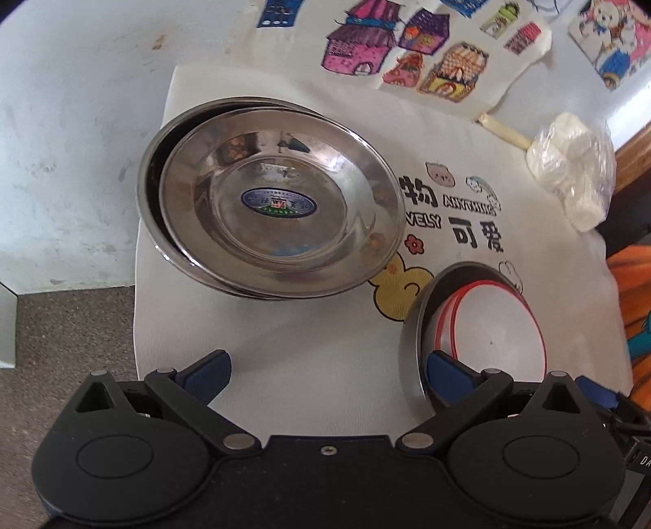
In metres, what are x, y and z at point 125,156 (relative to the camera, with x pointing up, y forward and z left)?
(0.174, 0.329, 0.284)

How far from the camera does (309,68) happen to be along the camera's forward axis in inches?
11.27

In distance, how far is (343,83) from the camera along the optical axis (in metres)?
0.306

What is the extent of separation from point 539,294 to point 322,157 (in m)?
0.284

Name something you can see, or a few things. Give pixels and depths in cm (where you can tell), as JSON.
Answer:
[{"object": "white printed cloth", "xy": [308, 337], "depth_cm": 18.2}, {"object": "brown floor", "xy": [60, 334]}, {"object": "steel bowl", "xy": [411, 341], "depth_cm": 15.6}]

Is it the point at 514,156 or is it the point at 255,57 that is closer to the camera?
the point at 255,57

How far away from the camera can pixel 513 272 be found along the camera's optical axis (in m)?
0.288

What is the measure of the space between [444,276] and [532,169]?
414 mm

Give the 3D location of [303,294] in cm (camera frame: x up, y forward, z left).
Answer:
(-0.7, 15.2, 1.3)

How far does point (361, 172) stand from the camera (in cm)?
21.6

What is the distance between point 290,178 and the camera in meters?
0.212

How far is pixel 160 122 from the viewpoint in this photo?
0.987 ft

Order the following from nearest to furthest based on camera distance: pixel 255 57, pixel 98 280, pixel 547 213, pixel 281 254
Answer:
1. pixel 281 254
2. pixel 255 57
3. pixel 547 213
4. pixel 98 280

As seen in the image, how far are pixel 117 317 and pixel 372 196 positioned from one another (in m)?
0.776

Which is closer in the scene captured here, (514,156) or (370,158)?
(370,158)

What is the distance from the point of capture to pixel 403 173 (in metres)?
0.276

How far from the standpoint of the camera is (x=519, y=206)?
0.351 meters

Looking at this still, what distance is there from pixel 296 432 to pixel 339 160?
0.624 ft
